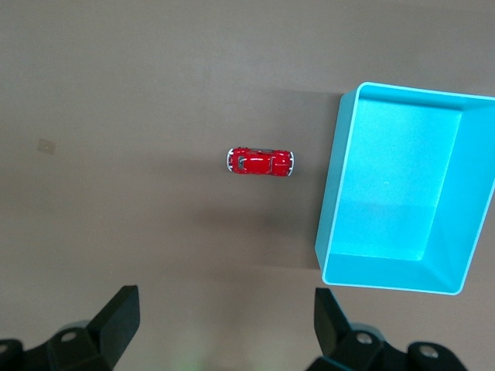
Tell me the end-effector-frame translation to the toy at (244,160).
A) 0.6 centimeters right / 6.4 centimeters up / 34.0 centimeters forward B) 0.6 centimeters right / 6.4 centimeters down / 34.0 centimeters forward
A
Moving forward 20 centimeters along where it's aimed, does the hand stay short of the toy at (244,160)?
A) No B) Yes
B
